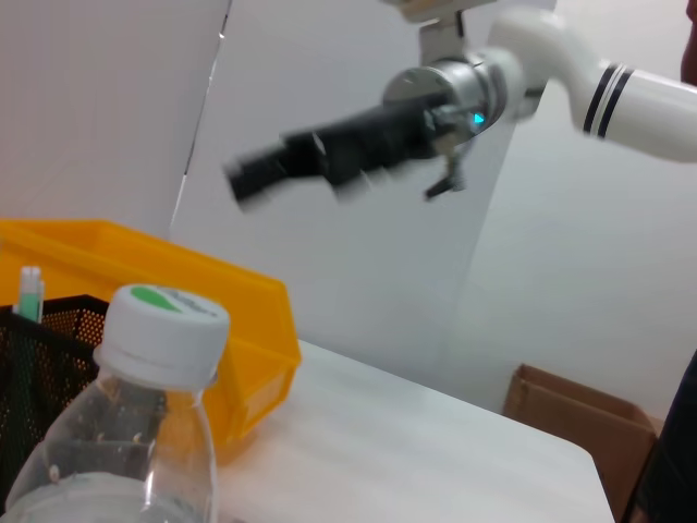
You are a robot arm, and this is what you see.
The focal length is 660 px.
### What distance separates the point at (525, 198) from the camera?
About 255.0 cm.

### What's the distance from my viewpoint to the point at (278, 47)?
About 85.8 cm.

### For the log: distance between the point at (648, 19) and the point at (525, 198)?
About 72.4 cm.

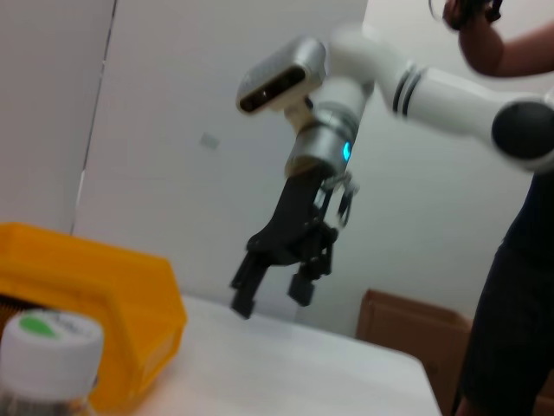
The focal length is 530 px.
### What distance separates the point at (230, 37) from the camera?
About 83.9 cm.

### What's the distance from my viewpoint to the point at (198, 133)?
About 86.1 cm.

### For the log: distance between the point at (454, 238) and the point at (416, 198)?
About 27.3 cm.

